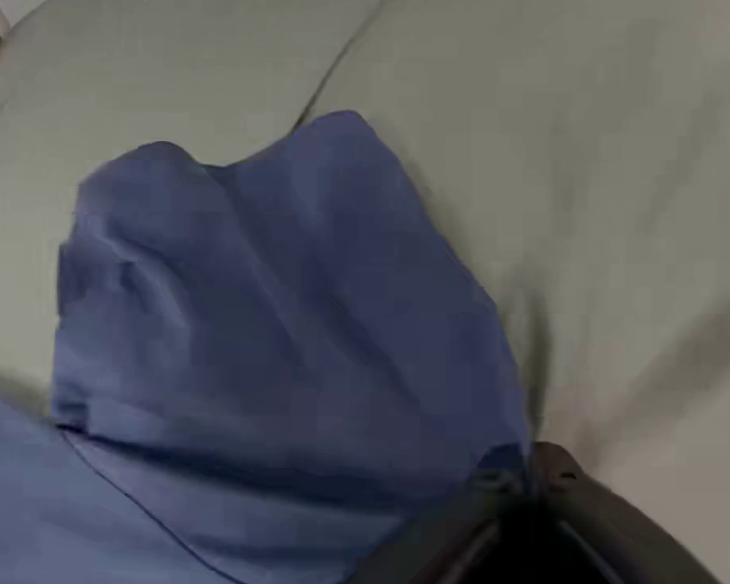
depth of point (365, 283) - 6.0 in.
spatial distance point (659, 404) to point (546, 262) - 2.1 in.
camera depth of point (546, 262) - 5.0 in.
